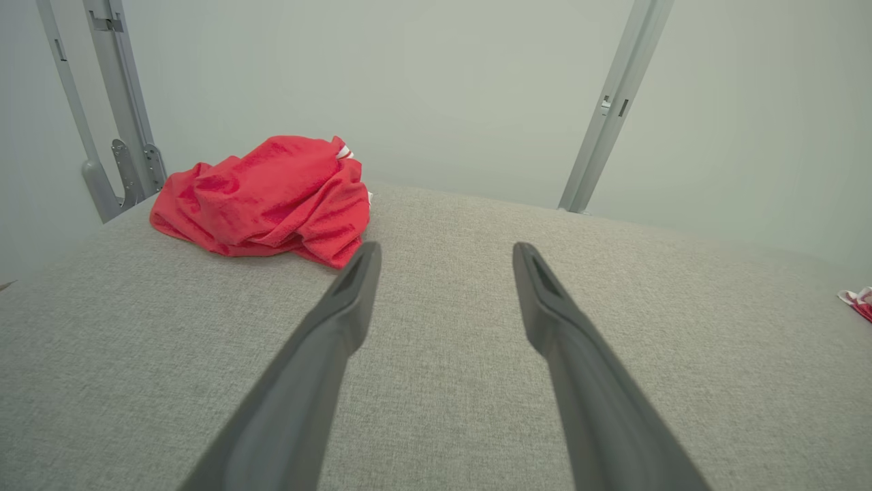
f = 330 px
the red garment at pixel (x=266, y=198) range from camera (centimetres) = 26.4
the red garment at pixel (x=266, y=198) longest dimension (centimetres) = 20.1
